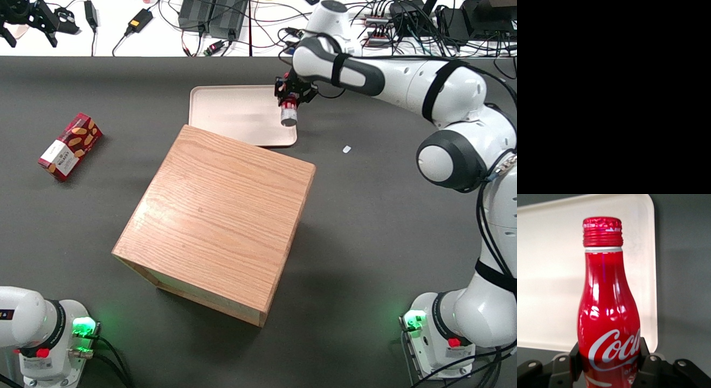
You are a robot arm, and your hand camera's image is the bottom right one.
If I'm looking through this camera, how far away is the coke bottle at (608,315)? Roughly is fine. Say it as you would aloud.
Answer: Ninety-eight millimetres
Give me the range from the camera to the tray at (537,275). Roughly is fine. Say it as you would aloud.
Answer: Two hundred ninety-six millimetres
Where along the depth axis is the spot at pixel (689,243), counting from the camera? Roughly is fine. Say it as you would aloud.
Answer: Two hundred eighteen millimetres
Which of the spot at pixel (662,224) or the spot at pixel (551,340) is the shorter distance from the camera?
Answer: The spot at pixel (662,224)
